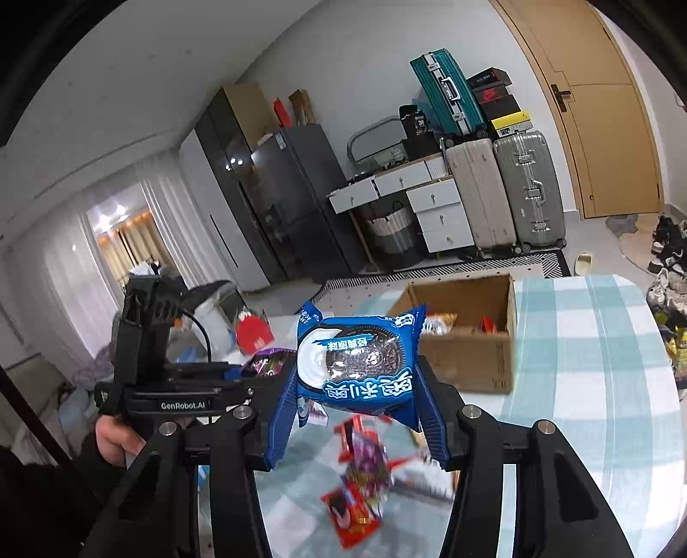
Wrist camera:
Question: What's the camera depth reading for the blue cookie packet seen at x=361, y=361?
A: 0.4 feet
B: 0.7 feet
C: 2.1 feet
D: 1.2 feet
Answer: A

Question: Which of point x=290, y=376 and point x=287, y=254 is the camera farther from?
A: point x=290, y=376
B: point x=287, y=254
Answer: B

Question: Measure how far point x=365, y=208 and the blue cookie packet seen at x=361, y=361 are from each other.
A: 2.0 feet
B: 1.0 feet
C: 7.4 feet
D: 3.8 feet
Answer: C

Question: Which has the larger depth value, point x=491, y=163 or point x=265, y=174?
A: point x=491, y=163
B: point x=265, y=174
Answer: B

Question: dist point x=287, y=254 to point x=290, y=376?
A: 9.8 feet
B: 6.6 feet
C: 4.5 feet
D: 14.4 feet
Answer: A

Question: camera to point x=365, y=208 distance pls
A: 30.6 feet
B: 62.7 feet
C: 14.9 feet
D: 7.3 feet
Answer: D

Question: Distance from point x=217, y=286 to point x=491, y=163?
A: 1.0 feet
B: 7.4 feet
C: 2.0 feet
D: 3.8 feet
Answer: B

